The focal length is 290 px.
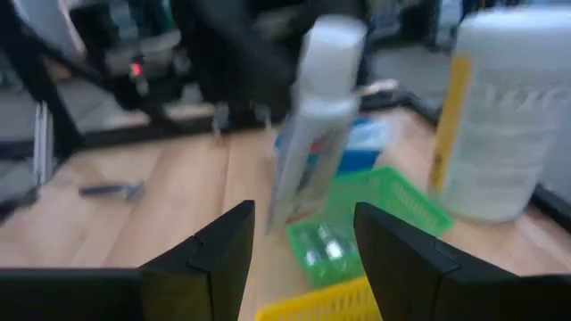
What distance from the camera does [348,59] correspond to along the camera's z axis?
0.080 metres

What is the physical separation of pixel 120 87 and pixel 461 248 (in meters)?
0.348

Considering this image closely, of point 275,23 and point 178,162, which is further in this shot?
point 178,162

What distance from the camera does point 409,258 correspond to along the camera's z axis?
6.8cm

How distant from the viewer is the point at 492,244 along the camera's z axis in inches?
12.21

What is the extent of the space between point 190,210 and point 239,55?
337mm

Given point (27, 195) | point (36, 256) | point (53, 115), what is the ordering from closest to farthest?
1. point (36, 256)
2. point (27, 195)
3. point (53, 115)

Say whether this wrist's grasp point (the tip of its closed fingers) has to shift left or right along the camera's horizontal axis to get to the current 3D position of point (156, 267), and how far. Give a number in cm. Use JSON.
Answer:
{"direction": "left", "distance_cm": 3.6}

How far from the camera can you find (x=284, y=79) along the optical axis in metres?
0.089

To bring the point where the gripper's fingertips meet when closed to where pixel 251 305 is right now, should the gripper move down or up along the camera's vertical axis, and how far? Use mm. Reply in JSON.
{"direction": "down", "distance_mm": 121}

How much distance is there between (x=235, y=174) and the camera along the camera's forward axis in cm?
47.2

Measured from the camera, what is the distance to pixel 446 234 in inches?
12.91

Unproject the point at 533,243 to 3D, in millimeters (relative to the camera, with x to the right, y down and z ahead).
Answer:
(269, 88, 306)

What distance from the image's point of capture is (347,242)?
1.064ft

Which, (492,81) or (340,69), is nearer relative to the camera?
(340,69)

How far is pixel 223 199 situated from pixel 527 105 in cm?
36.4

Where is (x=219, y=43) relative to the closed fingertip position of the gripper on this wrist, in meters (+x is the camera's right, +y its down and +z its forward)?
(-0.040, -0.074, 0.024)

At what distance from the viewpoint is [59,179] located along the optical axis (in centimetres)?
51.2

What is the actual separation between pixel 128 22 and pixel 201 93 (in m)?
0.047

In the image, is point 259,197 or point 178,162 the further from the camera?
point 178,162

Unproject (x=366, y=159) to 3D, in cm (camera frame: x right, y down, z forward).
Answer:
(11.3, -0.4, 39.2)

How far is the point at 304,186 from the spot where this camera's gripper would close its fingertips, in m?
0.010

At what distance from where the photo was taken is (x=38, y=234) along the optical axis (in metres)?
0.394

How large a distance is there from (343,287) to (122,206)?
1.164 feet

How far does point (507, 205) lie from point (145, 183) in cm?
50.4

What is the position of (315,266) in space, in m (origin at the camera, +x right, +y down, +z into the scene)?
(0.027, 0.088, 0.242)

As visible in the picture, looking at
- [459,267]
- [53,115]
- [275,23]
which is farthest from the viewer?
[53,115]
